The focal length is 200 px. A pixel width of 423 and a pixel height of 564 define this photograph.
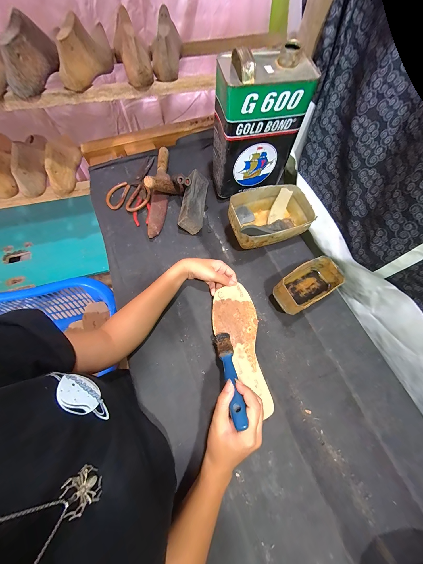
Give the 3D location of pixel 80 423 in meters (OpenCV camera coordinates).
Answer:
(-0.126, 0.136, 0.191)

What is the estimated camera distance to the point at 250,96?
342 millimetres

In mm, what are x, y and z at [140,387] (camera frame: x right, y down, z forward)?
(-127, 188, 354)

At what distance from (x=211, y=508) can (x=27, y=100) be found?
2.470 feet

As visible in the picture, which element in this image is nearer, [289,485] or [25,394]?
[25,394]

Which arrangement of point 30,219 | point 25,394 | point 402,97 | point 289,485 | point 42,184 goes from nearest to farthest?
point 25,394, point 289,485, point 402,97, point 42,184, point 30,219

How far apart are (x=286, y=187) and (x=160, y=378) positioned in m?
0.501

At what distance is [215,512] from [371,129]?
760 mm

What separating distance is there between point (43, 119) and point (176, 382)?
1.015 metres

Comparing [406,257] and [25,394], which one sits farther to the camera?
[406,257]

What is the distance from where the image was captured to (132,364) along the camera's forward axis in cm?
36.9

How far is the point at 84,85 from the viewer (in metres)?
0.410

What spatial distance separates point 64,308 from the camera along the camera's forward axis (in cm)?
76.0

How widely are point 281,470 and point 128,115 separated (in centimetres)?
121.6

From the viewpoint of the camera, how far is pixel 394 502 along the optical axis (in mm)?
326

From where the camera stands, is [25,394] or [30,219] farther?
[30,219]

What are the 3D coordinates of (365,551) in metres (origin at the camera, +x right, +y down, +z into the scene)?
(0.237, 0.415, 0.300)

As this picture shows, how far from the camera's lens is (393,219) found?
42.6cm

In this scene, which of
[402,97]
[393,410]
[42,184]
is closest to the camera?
[393,410]

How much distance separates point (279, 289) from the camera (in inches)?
15.73

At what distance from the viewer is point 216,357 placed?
387 mm

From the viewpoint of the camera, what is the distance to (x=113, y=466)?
197 mm

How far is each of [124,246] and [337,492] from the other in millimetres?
621
